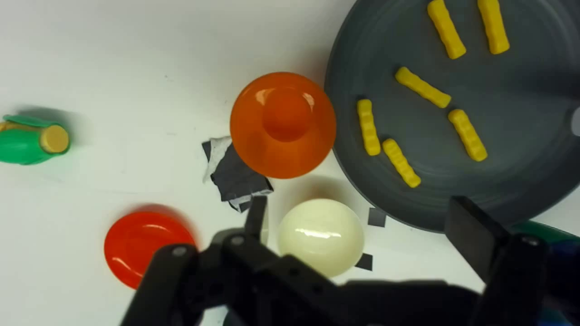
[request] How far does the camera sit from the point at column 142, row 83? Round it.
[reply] 31cm.
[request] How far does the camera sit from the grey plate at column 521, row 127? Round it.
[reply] 31cm.
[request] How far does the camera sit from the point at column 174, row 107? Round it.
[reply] 32cm.
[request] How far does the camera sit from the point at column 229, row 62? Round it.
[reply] 31cm.
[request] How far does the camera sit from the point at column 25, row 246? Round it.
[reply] 36cm.
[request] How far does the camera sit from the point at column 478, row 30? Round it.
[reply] 29cm.
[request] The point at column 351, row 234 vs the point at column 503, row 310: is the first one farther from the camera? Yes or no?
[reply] Yes.
